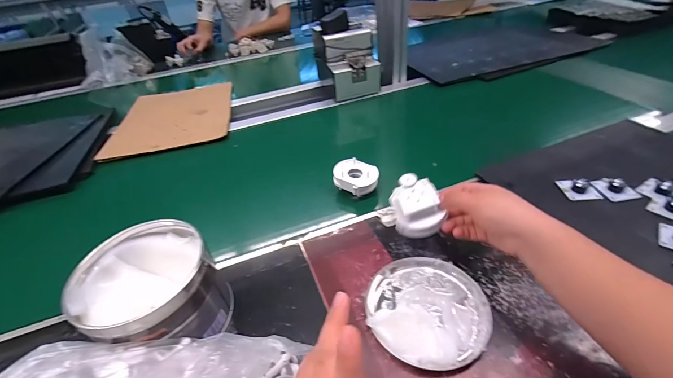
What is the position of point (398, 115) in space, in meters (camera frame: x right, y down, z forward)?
(0.191, -0.224, 0.977)

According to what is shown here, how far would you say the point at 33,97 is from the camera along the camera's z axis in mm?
1113

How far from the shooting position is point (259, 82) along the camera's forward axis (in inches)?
65.99

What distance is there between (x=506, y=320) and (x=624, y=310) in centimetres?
11.3

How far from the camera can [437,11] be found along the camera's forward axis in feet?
5.066

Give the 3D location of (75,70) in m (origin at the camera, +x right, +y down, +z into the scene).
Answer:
(-0.929, -0.422, 1.138)

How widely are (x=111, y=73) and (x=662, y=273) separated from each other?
4.470 ft

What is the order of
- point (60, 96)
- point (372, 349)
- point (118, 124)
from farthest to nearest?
point (60, 96) → point (118, 124) → point (372, 349)

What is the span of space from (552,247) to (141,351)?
37.5 cm

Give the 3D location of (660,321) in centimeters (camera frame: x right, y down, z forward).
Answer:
(23.3, 9.6, 22.9)

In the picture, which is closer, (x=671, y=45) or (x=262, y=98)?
(x=262, y=98)

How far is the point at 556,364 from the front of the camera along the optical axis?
0.305 meters

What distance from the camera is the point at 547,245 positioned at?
28.9 cm

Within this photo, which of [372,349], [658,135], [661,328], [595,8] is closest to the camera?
[661,328]

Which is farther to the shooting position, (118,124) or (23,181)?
(118,124)

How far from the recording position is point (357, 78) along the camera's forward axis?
0.793 meters

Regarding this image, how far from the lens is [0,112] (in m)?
1.116

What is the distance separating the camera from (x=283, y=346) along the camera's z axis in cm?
28.6

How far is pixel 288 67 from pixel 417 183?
1556 millimetres

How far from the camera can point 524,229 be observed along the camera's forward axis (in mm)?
305

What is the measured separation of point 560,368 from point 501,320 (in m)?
0.061

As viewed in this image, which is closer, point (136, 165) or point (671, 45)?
point (136, 165)

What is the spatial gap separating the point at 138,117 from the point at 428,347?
0.883 metres
